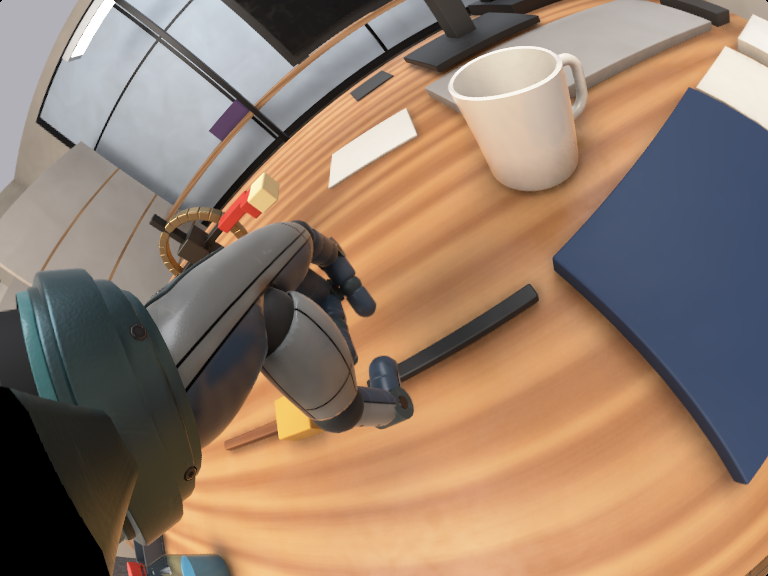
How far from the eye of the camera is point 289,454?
0.235 m

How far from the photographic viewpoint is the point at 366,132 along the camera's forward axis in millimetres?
420

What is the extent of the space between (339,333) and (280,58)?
7.990 ft

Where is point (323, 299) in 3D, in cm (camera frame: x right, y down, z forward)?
(-3.5, 0.7, 16.2)

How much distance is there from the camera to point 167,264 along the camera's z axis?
0.295 m

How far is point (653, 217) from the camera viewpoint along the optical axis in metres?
0.126

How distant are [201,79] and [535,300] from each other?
258.2 cm

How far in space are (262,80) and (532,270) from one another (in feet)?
7.974

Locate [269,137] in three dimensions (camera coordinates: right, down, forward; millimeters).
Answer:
(-968, -1273, 2079)

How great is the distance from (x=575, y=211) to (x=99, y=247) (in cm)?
224.7

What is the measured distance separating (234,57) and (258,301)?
248.0 centimetres

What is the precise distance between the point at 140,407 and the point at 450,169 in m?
0.304

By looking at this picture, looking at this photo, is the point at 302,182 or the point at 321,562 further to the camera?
the point at 302,182

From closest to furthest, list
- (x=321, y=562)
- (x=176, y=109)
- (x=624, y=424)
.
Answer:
(x=624, y=424), (x=321, y=562), (x=176, y=109)

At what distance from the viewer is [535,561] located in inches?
3.83

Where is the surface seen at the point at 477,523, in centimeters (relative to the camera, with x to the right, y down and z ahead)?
(5.8, 14.6, 13.0)

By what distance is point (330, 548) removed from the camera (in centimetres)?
16.7

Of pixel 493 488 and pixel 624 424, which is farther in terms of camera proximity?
pixel 493 488

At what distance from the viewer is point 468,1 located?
4.781 feet

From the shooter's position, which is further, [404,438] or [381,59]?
[381,59]

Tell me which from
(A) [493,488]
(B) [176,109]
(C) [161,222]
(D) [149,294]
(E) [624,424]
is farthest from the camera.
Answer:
(B) [176,109]

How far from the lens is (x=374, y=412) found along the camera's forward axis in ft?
0.365

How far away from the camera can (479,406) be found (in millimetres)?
168
